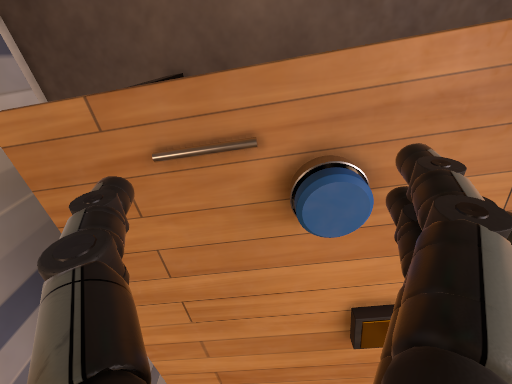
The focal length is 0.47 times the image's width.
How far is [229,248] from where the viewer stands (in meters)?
0.48

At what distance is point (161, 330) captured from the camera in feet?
2.06

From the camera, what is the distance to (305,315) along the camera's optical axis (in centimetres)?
58.4

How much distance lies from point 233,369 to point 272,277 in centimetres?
39.7

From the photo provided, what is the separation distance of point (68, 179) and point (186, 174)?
7.90 inches

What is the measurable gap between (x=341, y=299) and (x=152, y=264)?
416mm

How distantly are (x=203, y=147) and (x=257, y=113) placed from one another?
93 millimetres

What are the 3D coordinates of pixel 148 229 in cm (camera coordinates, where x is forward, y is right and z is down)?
(46.5, -20.2, 7.0)

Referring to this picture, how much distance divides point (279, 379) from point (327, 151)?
71.8cm

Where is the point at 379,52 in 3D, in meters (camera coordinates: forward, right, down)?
(0.314, 0.156, -0.177)

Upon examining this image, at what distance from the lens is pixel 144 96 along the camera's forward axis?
347 millimetres

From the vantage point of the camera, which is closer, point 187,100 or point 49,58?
point 187,100

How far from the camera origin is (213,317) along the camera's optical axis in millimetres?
596

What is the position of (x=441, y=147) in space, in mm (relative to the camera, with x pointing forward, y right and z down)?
(374, 280, -67)

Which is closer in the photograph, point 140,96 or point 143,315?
point 140,96

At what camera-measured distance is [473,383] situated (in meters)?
0.03

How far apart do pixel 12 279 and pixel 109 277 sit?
3.870 feet

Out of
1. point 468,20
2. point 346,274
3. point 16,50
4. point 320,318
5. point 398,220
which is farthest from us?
point 16,50

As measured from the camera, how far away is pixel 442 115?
0.35 meters

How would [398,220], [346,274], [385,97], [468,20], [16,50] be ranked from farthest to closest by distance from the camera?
[16,50], [468,20], [346,274], [385,97], [398,220]

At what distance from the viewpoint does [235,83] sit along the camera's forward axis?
33.6cm

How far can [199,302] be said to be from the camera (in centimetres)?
56.9

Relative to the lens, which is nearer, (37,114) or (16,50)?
(37,114)
